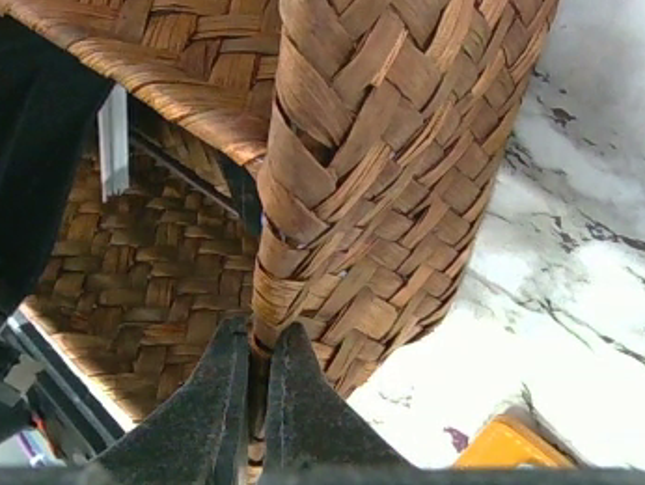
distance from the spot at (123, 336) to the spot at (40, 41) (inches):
3
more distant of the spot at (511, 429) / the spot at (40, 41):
spot at (511, 429)
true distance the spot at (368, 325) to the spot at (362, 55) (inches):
3
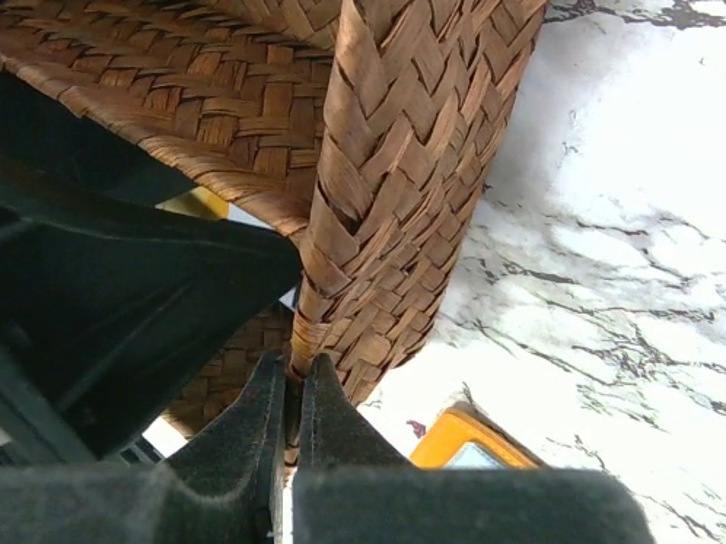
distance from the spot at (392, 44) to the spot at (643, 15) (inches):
3
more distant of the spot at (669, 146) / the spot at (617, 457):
spot at (617, 457)
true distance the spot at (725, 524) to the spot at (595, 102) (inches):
5
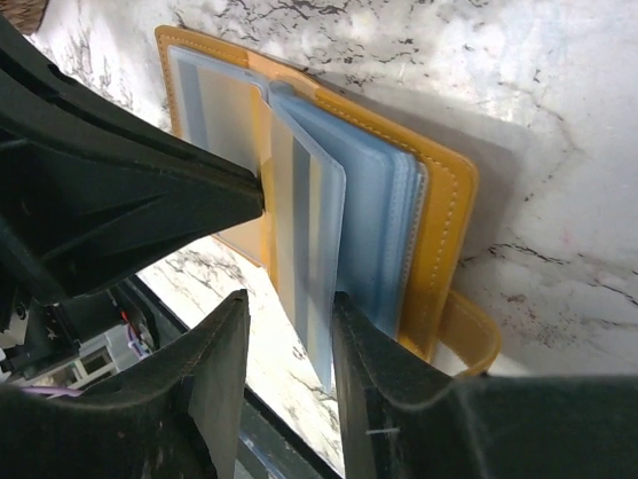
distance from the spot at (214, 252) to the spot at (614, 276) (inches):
8
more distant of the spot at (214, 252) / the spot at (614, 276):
spot at (214, 252)
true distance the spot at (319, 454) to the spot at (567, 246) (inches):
9
